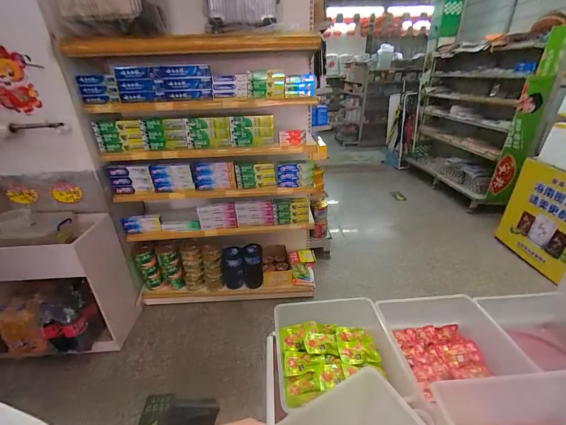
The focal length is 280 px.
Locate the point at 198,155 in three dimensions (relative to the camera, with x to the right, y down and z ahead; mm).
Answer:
(-458, -309, 1500)

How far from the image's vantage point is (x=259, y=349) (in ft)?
5.31

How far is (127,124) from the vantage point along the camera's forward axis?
1408 millimetres

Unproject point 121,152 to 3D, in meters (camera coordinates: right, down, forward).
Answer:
(-0.858, -0.317, 1.463)

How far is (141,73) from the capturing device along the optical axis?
129.6cm

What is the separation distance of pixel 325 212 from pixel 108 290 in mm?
1641

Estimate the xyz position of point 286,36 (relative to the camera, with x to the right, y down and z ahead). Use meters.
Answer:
(0.015, -0.776, 1.221)

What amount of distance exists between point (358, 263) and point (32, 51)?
226.4 cm

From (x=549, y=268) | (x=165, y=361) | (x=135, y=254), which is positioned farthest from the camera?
(x=549, y=268)

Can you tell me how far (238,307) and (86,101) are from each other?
1499 mm

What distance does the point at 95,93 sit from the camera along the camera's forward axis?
1.32m

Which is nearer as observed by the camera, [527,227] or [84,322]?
[84,322]

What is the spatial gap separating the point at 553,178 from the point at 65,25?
9.690 feet

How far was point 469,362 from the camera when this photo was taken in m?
0.75

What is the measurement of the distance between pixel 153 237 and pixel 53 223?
0.50 metres

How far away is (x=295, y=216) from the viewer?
170.5 centimetres

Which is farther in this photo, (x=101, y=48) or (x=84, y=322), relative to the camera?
(x=84, y=322)

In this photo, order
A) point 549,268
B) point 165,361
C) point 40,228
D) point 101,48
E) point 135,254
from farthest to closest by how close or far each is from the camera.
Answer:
point 549,268, point 135,254, point 165,361, point 40,228, point 101,48

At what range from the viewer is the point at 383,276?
2133 mm

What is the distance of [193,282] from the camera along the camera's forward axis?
187.8 centimetres

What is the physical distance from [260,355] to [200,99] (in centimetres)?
142.3

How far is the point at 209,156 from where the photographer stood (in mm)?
1508

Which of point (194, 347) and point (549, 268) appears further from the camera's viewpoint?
point (549, 268)
